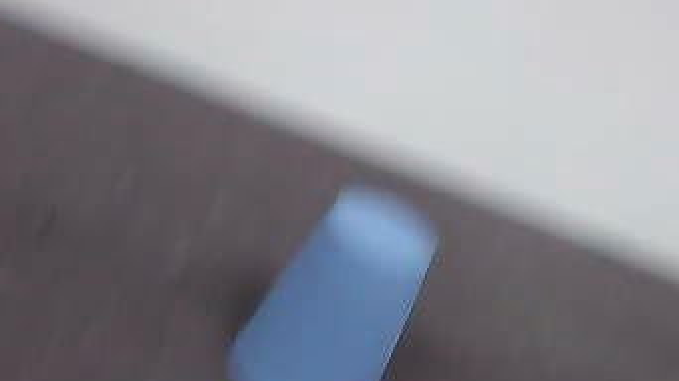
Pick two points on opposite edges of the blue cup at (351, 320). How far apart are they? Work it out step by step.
Physical size ~ 7.3 cm
Edges: (274, 282), (396, 343)
Apparent size = sqrt((396 - 274)**2 + (343 - 282)**2) = 136 px
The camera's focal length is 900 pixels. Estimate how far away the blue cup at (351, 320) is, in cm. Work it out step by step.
Depth = focal length * physical size / apparent size = 900 * 7.3 / 136 = 48.3 cm
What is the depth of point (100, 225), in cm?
56.3
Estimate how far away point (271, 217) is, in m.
0.662
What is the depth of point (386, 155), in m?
0.808
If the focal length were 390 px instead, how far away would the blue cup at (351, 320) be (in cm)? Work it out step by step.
Depth = focal length * physical size / apparent size = 390 * 7.3 / 136 = 20.9 cm
